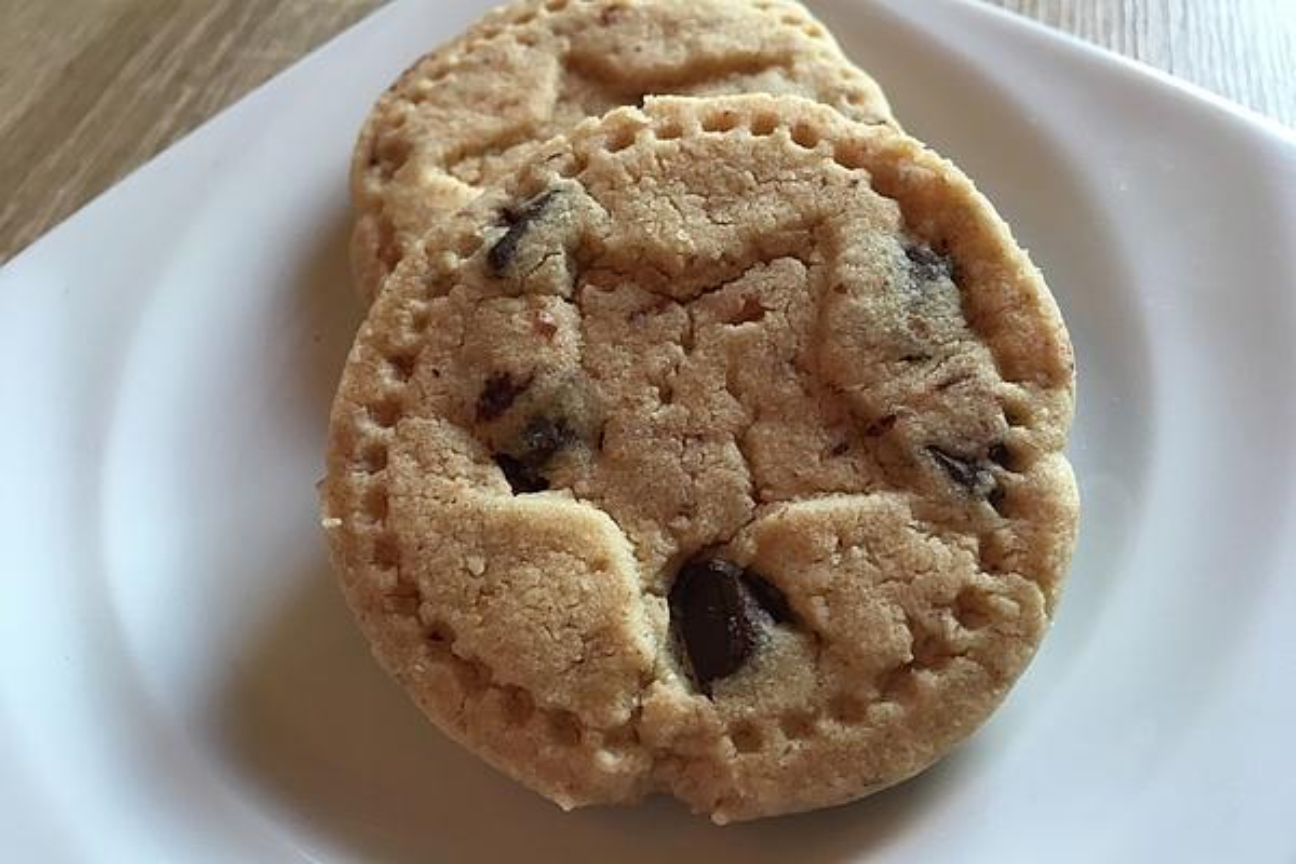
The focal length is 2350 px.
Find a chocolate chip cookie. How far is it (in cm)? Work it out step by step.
Location: (711, 459)
Endpoints: (348, 588), (1068, 342)
Apparent size = √((1068 - 348)² + (588 - 342)²) = 761 px
True size ≈ 6.9 cm
Distance from the camera = focal length × true size / apparent size = 2350 × 6.9 / 761 = 21.3 cm
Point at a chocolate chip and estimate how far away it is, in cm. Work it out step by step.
Location: (720, 614)
Endpoints: (705, 692), (731, 562)
Apparent size = √((731 - 705)² + (692 - 562)²) = 133 px
True size ≈ 1.2 cm
Distance from the camera = focal length × true size / apparent size = 2350 × 1.2 / 133 = 21.2 cm
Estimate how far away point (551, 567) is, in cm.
20.8
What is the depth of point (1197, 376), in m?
0.23
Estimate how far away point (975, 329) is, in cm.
21.6
